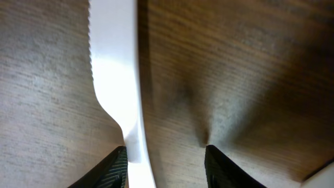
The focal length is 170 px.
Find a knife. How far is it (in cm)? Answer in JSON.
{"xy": [117, 78], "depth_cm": 7.8}
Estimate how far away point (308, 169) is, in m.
0.106
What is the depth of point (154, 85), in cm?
8.1
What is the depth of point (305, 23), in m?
0.064
